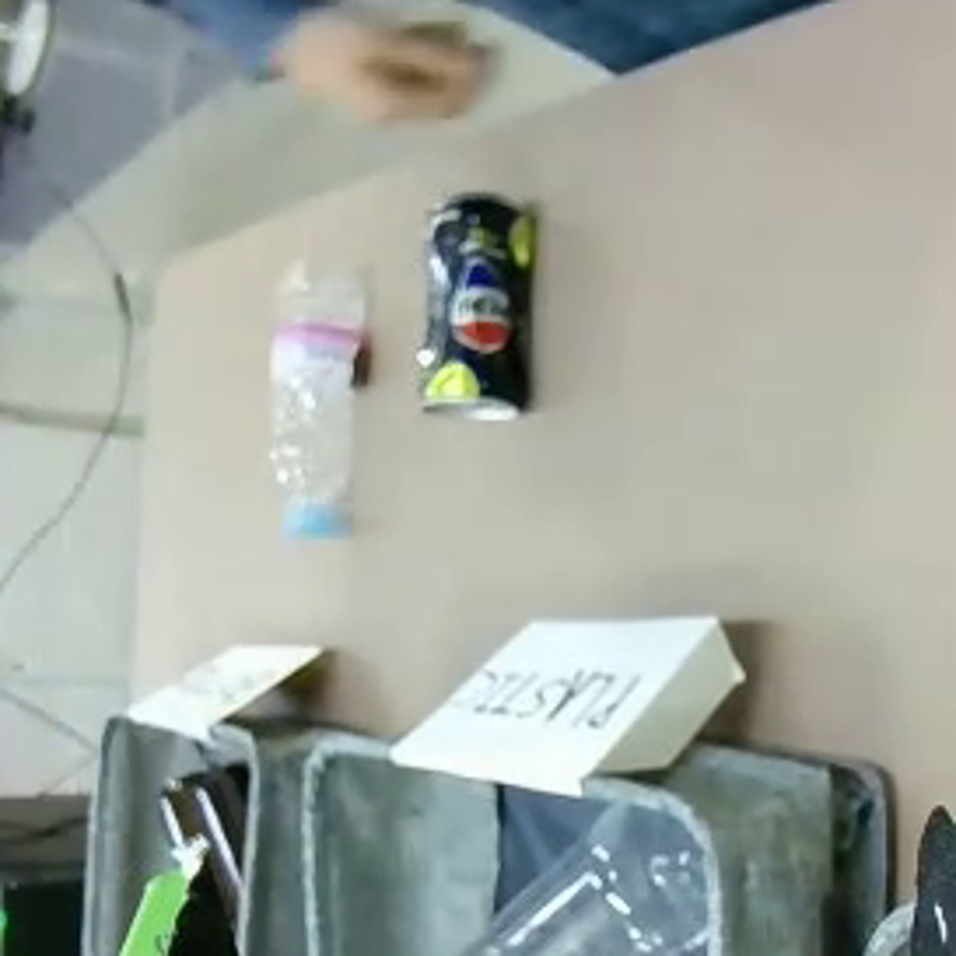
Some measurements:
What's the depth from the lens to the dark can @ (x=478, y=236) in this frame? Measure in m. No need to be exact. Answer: ~0.64m.
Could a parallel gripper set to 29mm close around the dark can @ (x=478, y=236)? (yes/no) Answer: No.
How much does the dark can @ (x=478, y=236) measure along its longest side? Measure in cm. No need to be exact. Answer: ~12cm.
